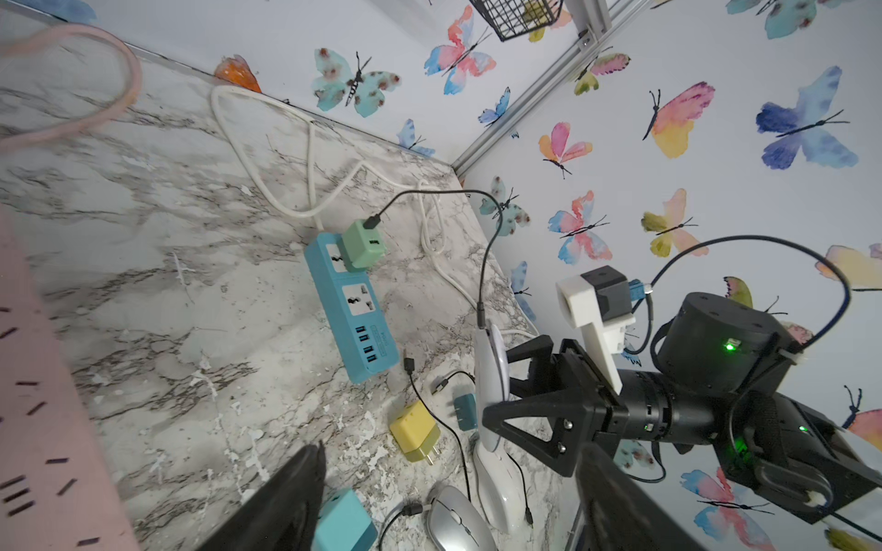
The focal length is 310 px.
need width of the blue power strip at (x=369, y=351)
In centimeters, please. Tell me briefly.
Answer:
5.6 cm, roughly.
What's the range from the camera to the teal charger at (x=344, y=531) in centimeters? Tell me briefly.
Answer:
Its depth is about 24.1 cm.
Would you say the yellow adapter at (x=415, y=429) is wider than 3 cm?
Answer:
yep
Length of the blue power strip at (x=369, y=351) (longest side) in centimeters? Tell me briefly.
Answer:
close to 15.9 cm
